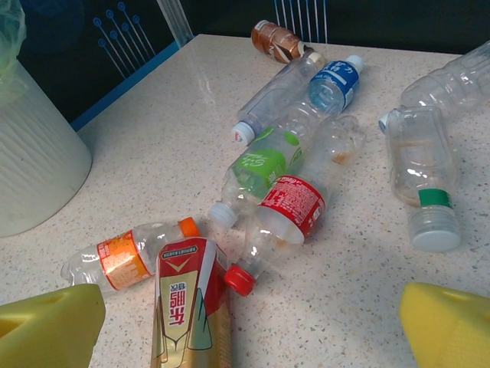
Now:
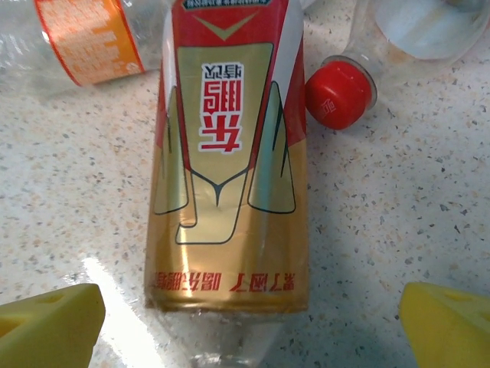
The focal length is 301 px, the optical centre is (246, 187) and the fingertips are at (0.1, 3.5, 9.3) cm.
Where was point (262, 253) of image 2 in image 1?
out of view
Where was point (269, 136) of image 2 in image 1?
[197, 314]
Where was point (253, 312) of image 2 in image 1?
out of view
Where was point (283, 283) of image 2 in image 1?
out of view
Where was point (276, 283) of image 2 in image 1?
out of view
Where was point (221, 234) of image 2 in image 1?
[177, 363]
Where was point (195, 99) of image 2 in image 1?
[167, 301]
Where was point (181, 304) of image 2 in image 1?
out of view
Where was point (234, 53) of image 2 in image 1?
[182, 277]
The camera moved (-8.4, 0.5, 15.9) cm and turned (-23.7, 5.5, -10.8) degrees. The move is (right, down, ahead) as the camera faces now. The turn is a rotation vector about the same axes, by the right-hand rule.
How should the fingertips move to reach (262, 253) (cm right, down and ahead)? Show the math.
Match in image 1: out of view, so can't triangulate
Estimated depth ≈ 9.8 cm
Right of the camera = (x - centre x) · depth / focal length = (262 - 246) · 9.8 / 301 = 0.5 cm
Down from the camera = (y - centre y) · depth / focal length = (253 - 187) · 9.8 / 301 = 2.1 cm
From the fingertips = (right, down, depth) - fingertips = (0.5, 2.1, 9.8) - (0.1, 3.5, 9.3) = (0.4, -1.4, 0.5) cm
If I closed now, would that point be between the fingertips? maybe
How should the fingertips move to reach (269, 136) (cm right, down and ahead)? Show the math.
Match in image 1: (197, 314)
Lens distortion: small
Corrected for the turn = (197, 314) rotated by (23.7, -5.5, 10.8) degrees = (161, 171)
Parallax in x = 161 - 269 = -108 px
Pixels from centre = 161 - 246 = -85 px
Depth = (focal length · move right - pixels from centre · move ahead) / parallax = (301 · (-8.4) - (-85) · 15.9) / (-108) = (-2528.4 - (-1351.5)) / (-108) = -1176.9 / (-108) = 10.9 cm
Right of the camera = (x - centre x) · depth / focal length = (269 - 246) · 10.9 / 301 = 0.8 cm
Down from the camera = (y - centre y) · depth / focal length = (136 - 187) · 10.9 / 301 = -1.8 cm
From the fingertips = (right, down, depth) - fingertips = (0.8, -1.8, 10.9) - (0.1, 3.5, 9.3) = (0.7, -5.3, 1.6) cm
If I closed now, would that point be between the fingertips? no
